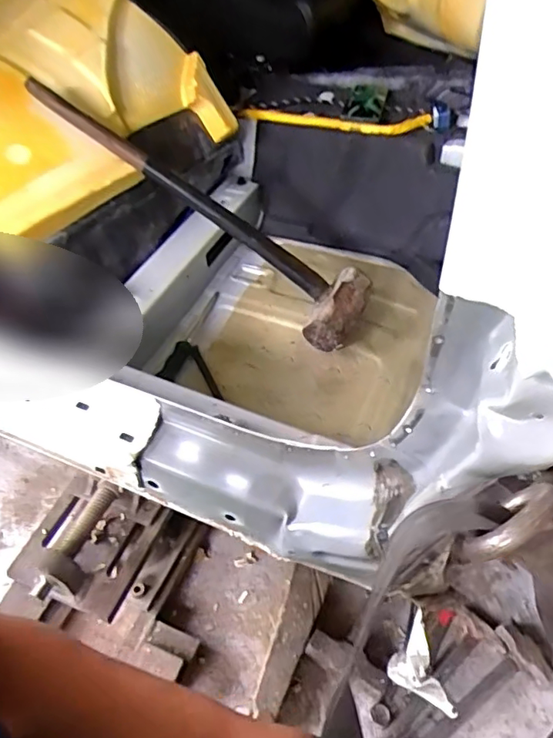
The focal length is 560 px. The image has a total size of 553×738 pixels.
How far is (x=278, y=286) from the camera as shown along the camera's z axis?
1.042 m

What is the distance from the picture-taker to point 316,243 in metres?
1.121

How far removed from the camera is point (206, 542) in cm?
107.5

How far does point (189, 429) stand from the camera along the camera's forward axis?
0.705m

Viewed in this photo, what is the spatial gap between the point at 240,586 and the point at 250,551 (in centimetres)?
6.6

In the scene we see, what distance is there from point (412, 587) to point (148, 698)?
1.114ft

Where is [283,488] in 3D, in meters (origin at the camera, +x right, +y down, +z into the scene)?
(0.009, 0.142, 0.663)

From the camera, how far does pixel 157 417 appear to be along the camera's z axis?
2.310 feet

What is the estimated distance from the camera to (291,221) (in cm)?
117.4

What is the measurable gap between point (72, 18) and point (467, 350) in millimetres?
966

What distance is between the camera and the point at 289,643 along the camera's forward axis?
942 mm

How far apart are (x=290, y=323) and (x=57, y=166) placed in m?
0.446

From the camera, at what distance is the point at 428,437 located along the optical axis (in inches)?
20.46

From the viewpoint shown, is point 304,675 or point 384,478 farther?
point 304,675

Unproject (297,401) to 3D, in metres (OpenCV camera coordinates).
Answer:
(0.034, 0.052, 0.885)

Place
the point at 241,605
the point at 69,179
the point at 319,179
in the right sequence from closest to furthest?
the point at 69,179 → the point at 241,605 → the point at 319,179

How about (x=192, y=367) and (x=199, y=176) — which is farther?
(x=199, y=176)

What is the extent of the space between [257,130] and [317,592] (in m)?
0.893

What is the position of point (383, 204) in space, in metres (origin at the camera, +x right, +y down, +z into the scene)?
(0.202, -0.311, 1.057)

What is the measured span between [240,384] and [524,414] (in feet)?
1.928

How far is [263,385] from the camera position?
909mm

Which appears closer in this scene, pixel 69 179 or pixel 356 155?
pixel 69 179

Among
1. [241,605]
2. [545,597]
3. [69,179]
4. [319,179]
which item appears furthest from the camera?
[319,179]
